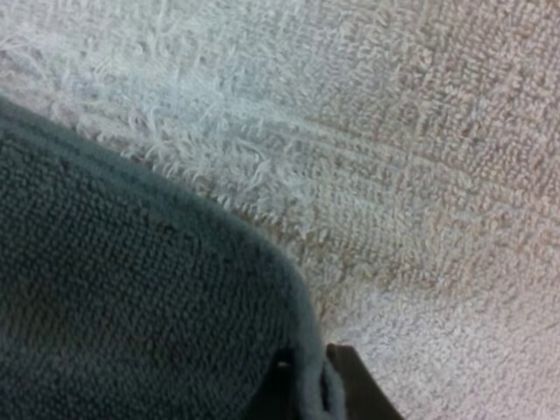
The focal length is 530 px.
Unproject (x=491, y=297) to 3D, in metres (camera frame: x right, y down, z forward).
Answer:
(0.062, 0.024, 0.161)

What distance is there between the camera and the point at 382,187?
0.142m

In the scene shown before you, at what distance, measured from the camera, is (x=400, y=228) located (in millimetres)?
149

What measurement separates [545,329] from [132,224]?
0.128m

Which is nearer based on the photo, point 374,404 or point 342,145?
point 374,404

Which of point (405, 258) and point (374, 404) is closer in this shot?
point (374, 404)

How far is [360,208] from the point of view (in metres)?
0.145

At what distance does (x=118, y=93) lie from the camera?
12.9 cm

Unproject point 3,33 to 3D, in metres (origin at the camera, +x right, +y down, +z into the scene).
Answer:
(-0.064, -0.041, 0.120)

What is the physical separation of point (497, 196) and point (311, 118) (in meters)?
0.056

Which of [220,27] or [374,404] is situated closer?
[374,404]

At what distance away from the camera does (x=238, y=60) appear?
0.125m

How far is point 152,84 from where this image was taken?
0.128 meters

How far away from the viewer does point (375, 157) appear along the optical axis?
0.450 feet

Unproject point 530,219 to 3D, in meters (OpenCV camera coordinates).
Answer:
(0.068, 0.000, 0.150)

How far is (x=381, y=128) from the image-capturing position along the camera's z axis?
13.4 centimetres

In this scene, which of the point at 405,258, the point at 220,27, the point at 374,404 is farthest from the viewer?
the point at 405,258

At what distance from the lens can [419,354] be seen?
16.9 cm

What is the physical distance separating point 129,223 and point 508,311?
114mm

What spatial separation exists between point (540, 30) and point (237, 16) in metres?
0.071

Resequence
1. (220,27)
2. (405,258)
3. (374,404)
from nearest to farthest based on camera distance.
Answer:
(374,404) < (220,27) < (405,258)
